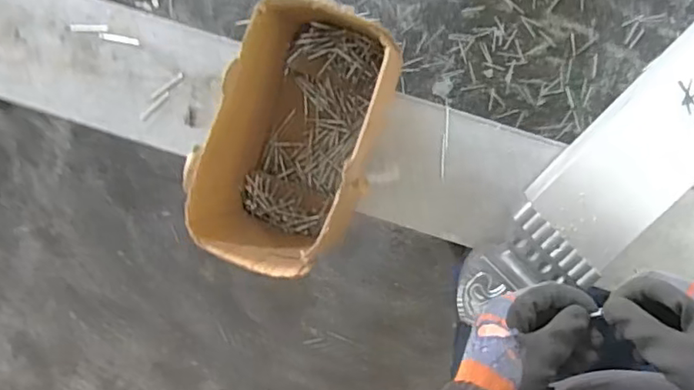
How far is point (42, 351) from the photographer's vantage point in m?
1.525

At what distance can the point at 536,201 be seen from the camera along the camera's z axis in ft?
1.877

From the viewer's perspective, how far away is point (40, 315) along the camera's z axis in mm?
1542

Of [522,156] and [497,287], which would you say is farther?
[522,156]

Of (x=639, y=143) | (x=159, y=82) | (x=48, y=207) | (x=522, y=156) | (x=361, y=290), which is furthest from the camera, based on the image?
(x=48, y=207)

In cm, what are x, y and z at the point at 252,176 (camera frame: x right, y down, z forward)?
(-10.5, -2.0, 71.0)

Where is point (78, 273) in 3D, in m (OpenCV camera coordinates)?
(-0.631, 0.191, 1.511)

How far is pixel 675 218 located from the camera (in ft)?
2.068

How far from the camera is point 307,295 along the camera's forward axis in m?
1.411

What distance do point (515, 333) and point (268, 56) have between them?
1.220ft

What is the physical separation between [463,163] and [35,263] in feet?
4.059

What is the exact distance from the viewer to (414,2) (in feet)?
4.236

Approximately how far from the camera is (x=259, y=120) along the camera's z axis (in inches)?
27.02

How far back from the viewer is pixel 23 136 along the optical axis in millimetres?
1491

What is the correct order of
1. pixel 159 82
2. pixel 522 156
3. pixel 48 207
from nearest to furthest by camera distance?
1. pixel 522 156
2. pixel 159 82
3. pixel 48 207

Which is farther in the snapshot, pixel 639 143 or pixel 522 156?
pixel 522 156

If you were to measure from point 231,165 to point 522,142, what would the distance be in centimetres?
32.0

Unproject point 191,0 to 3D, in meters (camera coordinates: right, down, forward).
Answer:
(-0.332, -0.426, 1.394)

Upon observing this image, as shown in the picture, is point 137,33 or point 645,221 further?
point 137,33

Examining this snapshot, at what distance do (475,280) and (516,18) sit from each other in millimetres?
826

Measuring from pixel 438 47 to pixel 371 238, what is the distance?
1.463ft

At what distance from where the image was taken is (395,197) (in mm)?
712

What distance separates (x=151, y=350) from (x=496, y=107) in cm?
101.3
